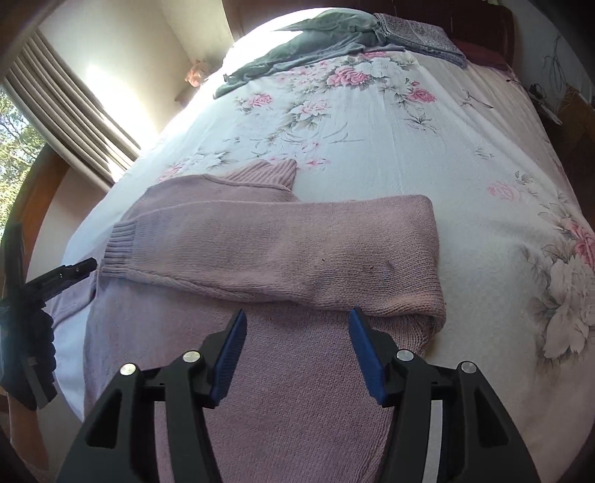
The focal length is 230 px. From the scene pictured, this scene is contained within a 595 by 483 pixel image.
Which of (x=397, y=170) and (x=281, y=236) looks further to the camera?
(x=397, y=170)

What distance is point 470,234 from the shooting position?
7.06 inches

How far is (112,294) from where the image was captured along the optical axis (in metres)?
0.246

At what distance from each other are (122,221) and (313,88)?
66.2cm

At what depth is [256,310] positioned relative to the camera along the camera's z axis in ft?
0.588

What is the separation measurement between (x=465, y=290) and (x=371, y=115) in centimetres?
48.6

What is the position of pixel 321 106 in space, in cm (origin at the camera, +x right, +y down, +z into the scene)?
(6.4, -40.8, 54.2)

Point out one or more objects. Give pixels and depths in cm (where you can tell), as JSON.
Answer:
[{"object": "grey garment", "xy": [308, 44]}, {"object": "floral bedspread", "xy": [390, 122], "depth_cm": 43.6}, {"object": "ribbed collar", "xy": [269, 173], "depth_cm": 35.6}, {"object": "pink knitted sweater", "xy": [238, 371]}]

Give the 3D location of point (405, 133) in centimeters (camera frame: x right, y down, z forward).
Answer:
(23.3, -25.9, 40.6)

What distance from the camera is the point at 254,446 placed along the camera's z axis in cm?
12.3

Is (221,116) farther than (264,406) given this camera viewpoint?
Yes

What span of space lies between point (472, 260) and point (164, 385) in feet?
0.749

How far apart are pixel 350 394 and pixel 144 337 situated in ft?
0.720

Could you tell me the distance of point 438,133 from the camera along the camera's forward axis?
1.274 ft

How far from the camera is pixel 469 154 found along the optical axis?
0.332m

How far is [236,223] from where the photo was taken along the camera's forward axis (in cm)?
23.2

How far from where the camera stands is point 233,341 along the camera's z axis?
9.1 cm

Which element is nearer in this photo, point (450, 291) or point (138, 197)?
point (450, 291)
